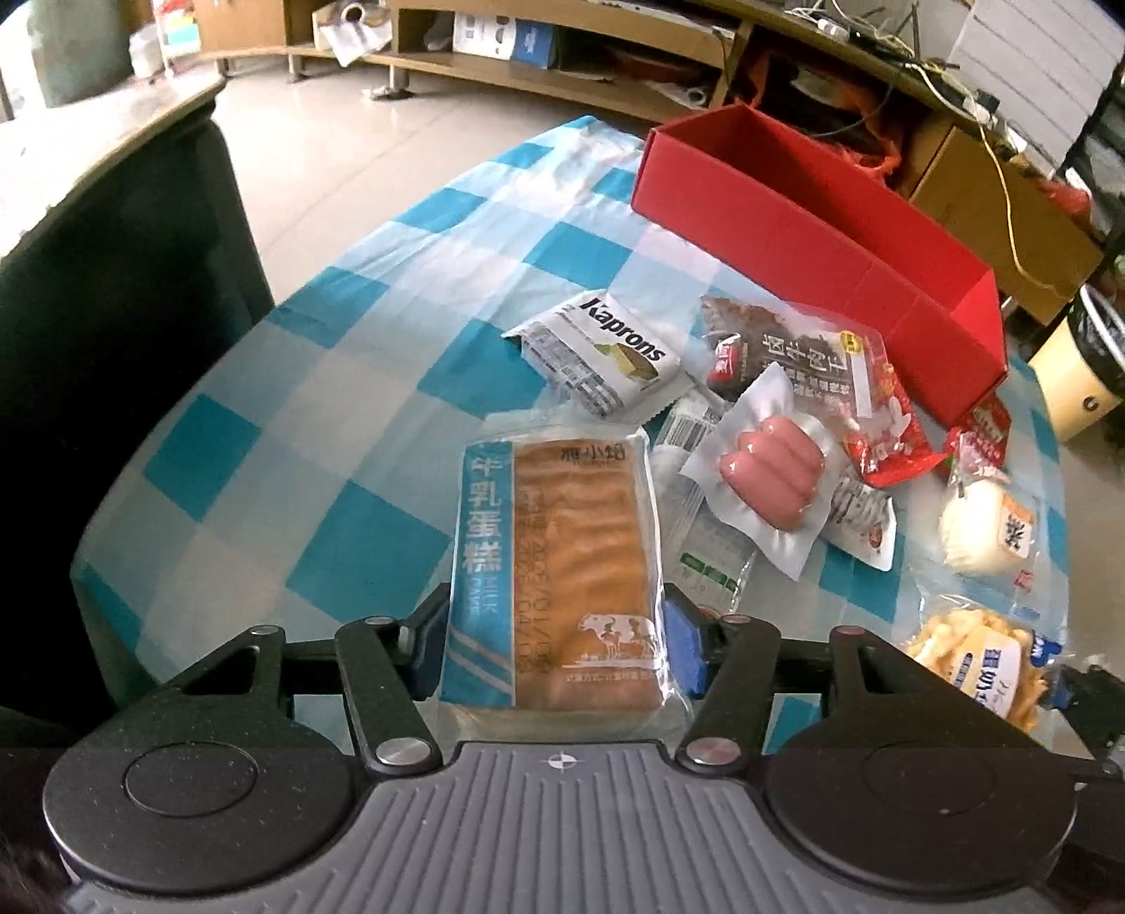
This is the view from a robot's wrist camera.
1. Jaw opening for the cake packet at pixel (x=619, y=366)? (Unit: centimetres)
7.7 centimetres
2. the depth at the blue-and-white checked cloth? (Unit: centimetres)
21.8 centimetres
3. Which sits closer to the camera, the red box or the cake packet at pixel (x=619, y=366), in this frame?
the cake packet
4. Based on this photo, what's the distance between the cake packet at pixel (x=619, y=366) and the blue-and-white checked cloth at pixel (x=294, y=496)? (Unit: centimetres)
16.3 centimetres
